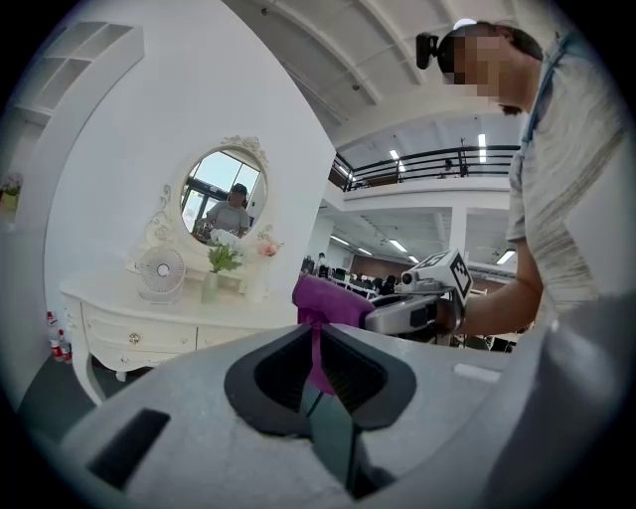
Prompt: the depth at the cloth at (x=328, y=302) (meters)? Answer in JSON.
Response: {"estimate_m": 0.13}

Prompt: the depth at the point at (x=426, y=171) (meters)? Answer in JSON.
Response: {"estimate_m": 2.31}

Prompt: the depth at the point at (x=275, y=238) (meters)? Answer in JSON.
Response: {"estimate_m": 0.93}

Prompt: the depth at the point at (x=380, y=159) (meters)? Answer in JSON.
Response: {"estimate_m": 3.23}

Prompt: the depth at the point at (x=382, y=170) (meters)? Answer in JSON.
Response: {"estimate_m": 3.03}

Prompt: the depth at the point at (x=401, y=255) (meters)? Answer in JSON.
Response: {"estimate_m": 4.58}

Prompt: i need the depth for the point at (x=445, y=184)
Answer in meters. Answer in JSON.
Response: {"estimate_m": 1.74}

